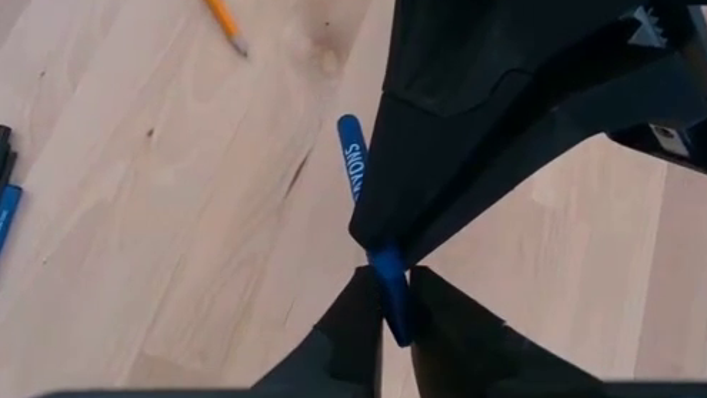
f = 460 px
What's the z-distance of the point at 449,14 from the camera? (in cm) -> 10.3 centimetres
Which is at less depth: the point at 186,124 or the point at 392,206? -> the point at 392,206
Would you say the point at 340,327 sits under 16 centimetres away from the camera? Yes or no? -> yes
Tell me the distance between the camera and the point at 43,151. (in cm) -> 25.9 centimetres
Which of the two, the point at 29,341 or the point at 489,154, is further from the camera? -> the point at 29,341
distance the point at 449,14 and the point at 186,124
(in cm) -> 21.1 centimetres
